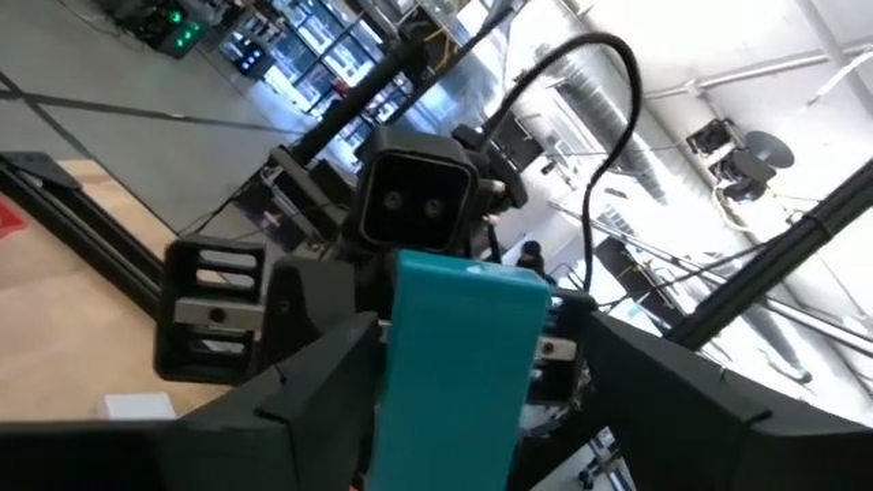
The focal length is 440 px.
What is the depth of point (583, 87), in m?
3.73
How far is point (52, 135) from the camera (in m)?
2.08
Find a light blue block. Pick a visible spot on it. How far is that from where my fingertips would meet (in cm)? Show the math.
Where the fingertips would meet: at (481, 328), depth ≈ 11.0 cm
Light blue block: at (471, 304), depth ≈ 8.9 cm
Forward = object depth − fingertip depth = 8.9 − 11.0 = -2.1 cm
Right of the fingertips ≈ -0.4 cm
Down from the fingertips ≈ -0.8 cm
Total distance = √(forward² + right² + down²) = √((-2.1)² + (-0.4)² + (-0.8)²) = 2.3 cm
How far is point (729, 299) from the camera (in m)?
0.57
